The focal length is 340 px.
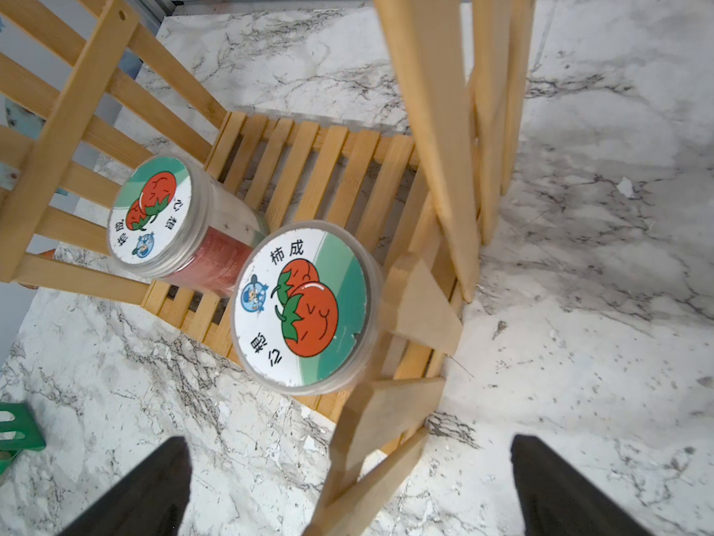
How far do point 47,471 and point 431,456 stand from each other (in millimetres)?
404

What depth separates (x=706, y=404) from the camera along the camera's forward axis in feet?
0.634

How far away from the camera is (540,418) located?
21.4cm

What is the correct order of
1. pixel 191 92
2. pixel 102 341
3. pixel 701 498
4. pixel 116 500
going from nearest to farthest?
pixel 116 500
pixel 701 498
pixel 191 92
pixel 102 341

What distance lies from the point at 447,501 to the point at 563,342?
0.120m

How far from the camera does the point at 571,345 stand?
0.219 m

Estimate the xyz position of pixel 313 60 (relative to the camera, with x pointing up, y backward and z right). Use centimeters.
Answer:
(20.6, -35.8, -4.6)

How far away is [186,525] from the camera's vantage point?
277mm

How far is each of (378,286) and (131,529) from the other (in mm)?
114

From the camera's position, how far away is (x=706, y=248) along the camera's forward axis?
20.9 cm

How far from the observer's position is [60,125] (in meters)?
0.216

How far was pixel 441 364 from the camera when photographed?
232 millimetres

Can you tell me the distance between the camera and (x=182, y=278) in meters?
0.224

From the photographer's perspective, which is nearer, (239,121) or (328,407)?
(328,407)

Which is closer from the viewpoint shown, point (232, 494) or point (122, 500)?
point (122, 500)

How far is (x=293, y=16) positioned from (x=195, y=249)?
1.034 feet

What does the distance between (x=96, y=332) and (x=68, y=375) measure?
5.6cm

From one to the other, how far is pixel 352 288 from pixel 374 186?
137 mm

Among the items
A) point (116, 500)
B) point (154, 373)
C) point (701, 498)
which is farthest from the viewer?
point (154, 373)

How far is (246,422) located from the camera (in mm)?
281

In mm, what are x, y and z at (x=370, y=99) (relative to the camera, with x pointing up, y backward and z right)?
(148, -320, 13)

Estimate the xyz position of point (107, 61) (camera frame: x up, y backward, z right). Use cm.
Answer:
(13.6, -23.0, -17.6)

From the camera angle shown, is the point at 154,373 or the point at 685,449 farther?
the point at 154,373
